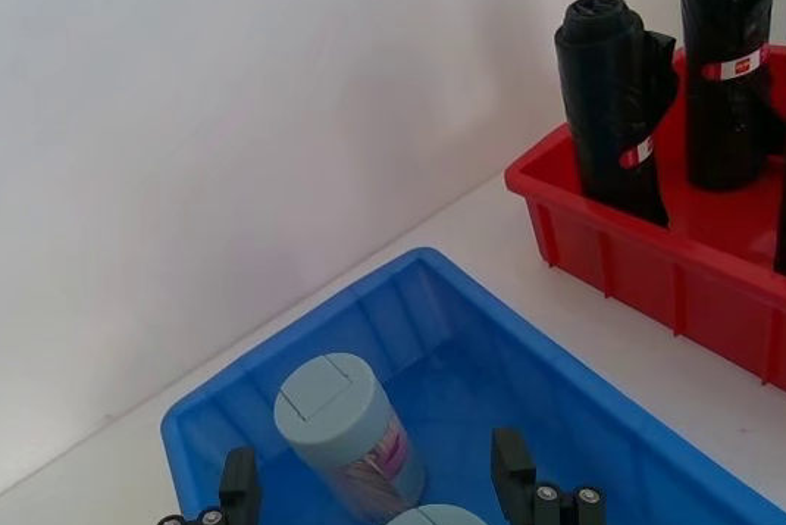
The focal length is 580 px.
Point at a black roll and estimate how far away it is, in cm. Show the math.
Pixel: (617, 75)
Edges: (568, 116), (667, 107)
Apparent span = sqrt((667 - 568)^2 + (116 - 107)^2) = 99 px
Physical span: about 4.6 cm
Depth = focal length * physical span / apparent span = 580 * 4.6 / 99 = 26.9 cm
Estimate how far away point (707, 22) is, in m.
0.303
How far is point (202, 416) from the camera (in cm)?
30.2
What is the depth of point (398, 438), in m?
0.264
